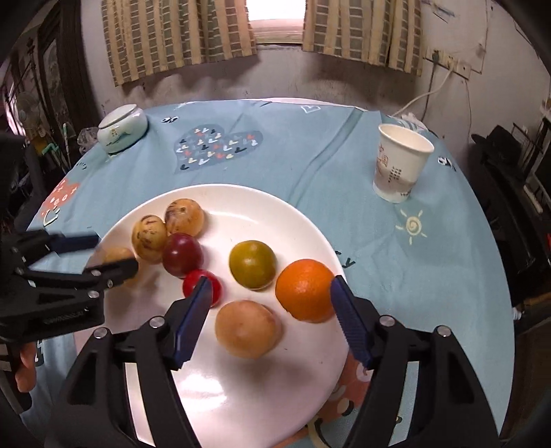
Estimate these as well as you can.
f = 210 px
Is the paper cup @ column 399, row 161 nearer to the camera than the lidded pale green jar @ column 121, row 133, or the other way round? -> paper cup
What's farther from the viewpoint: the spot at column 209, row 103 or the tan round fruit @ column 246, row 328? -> spot at column 209, row 103
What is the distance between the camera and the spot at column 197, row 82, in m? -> 0.840
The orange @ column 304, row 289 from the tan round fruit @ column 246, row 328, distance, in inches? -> 1.8
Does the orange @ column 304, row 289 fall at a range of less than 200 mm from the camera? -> yes
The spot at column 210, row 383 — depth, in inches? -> 5.0
